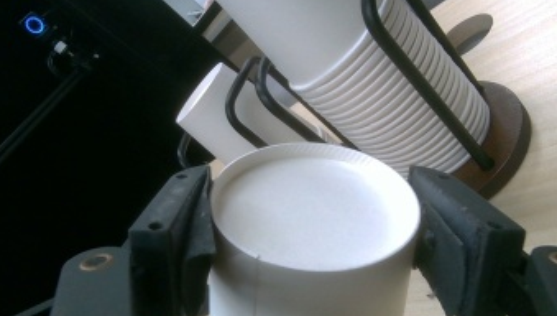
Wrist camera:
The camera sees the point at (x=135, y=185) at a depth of 4.8 feet.
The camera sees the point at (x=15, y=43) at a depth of 4.1 feet.
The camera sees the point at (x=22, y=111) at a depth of 4.3 feet.
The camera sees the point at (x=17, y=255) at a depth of 4.1 feet.
